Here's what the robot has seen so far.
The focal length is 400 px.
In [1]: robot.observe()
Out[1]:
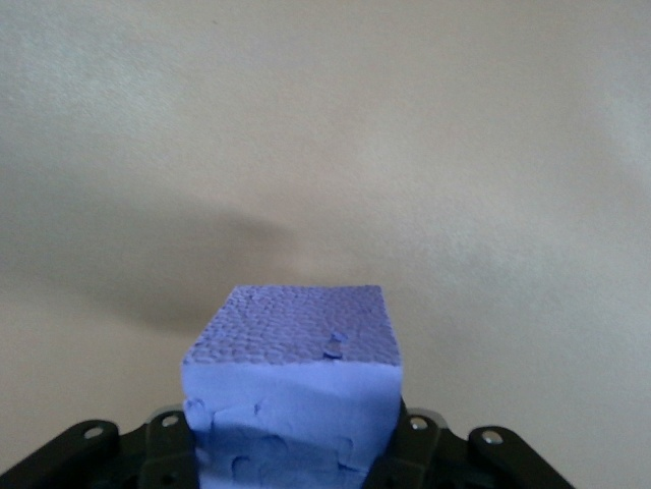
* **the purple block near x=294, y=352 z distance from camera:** 10.9 cm
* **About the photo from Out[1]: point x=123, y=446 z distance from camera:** 10.9 cm
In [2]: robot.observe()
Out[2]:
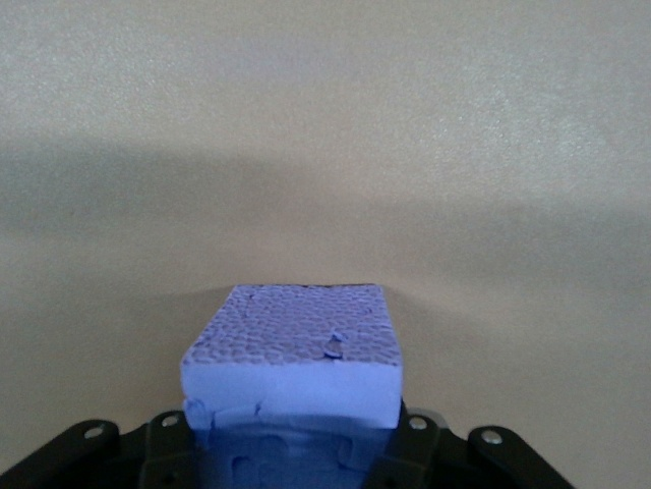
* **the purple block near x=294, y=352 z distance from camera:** 10.7 cm
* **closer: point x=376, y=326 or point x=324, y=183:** point x=376, y=326
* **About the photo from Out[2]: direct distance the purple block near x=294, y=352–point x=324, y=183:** 6.8 cm
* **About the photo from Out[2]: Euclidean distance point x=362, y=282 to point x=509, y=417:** 9.3 cm
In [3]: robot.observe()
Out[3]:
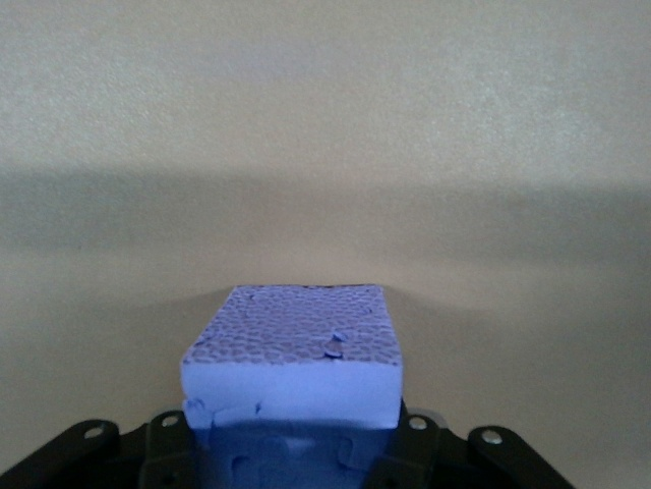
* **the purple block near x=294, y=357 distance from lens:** 10.5 cm
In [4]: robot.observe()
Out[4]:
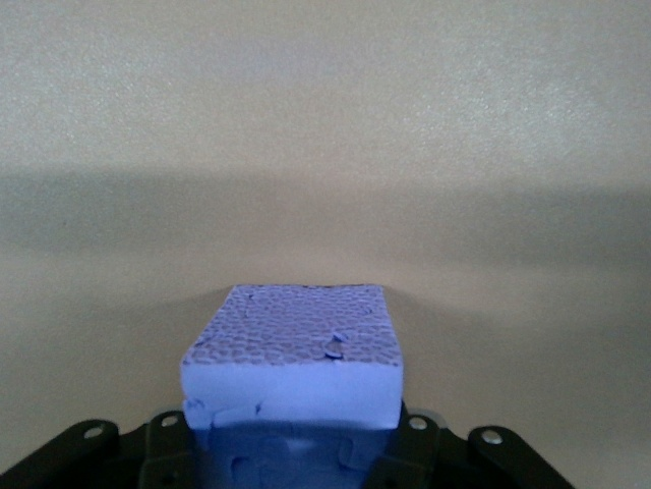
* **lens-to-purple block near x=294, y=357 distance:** 10.5 cm
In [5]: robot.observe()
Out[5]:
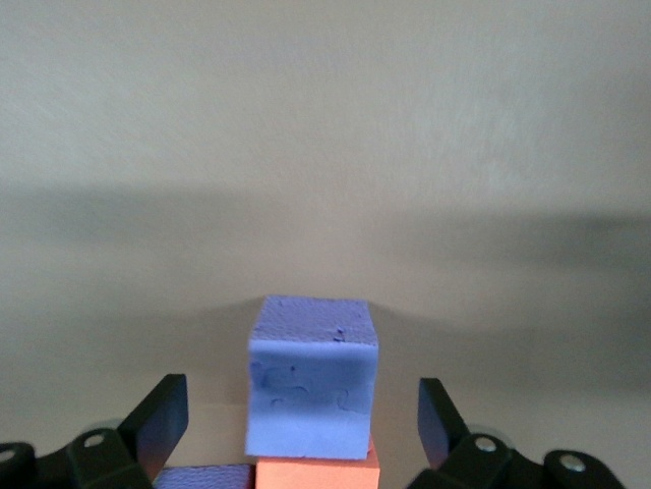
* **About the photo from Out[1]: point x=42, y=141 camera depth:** 20.0 cm
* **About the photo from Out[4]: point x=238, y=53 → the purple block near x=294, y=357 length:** 10.6 cm
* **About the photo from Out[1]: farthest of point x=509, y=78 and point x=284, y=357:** point x=509, y=78
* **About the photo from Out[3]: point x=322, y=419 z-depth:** 10.7 cm
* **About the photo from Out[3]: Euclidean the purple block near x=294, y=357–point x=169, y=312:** 7.8 cm
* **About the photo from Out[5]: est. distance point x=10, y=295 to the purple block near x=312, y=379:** 18.9 cm
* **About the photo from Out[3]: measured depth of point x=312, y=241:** 15.5 cm
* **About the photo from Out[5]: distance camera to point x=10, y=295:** 22.7 cm
